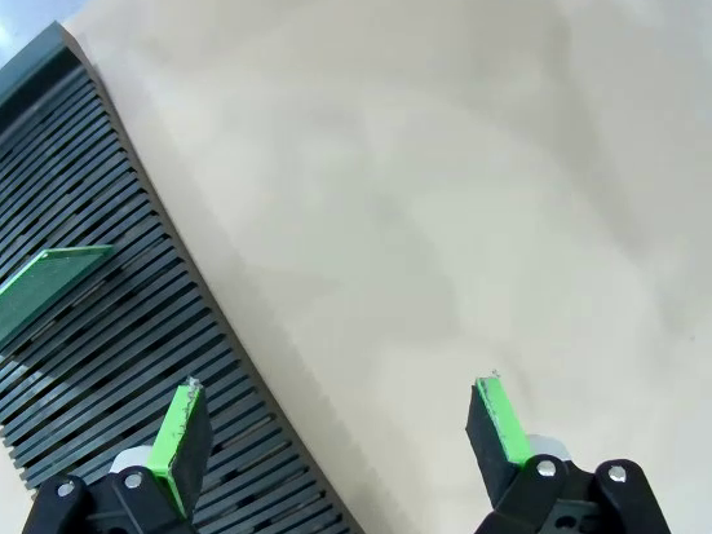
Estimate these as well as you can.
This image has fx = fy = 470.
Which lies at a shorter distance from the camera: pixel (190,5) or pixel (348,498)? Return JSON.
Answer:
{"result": "pixel (348,498)"}
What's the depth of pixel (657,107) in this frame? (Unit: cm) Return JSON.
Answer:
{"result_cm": 26.1}
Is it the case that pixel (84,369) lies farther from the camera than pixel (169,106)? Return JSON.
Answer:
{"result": false}
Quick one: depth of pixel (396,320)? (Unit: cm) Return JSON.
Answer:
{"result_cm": 25.1}
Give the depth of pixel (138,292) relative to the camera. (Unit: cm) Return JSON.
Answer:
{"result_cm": 23.8}
